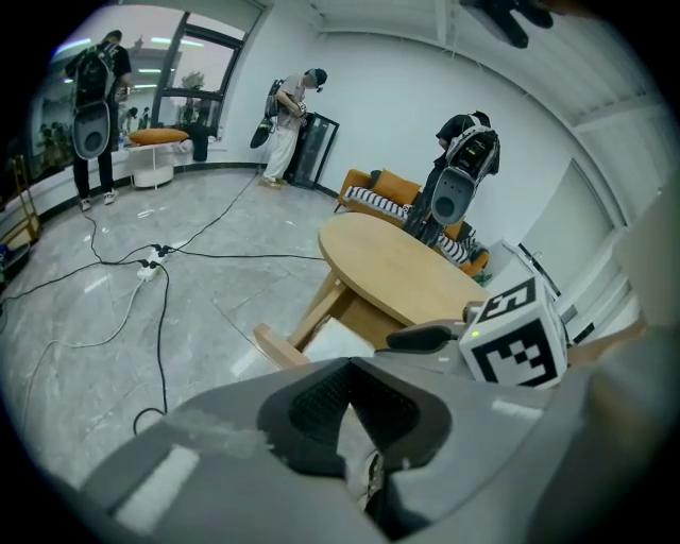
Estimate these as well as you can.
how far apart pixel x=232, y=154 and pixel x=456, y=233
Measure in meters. 3.20 meters
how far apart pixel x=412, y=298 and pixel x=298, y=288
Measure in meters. 0.60 meters
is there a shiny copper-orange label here no
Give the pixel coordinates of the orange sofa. x=383, y=190
